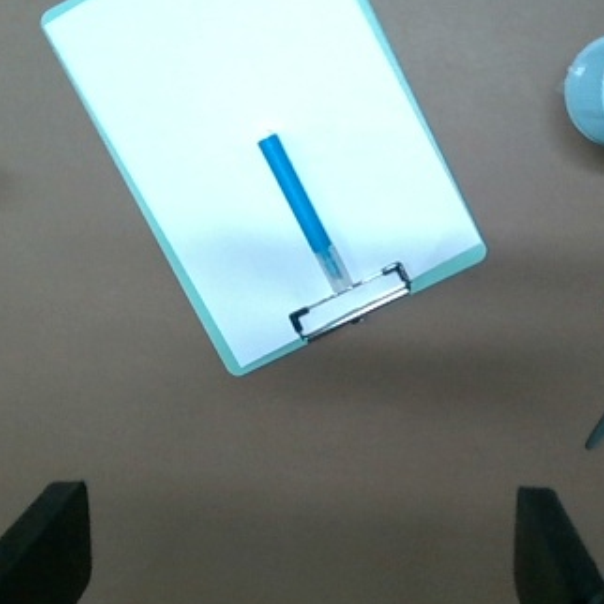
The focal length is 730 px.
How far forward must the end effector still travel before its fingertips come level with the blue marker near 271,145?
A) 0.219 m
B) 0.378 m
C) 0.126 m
B
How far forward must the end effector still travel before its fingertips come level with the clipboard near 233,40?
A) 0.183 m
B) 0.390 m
B
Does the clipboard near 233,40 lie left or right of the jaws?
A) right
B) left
B
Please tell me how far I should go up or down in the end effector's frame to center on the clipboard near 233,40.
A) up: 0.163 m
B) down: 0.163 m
A
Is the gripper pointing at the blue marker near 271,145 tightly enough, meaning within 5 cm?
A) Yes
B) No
B
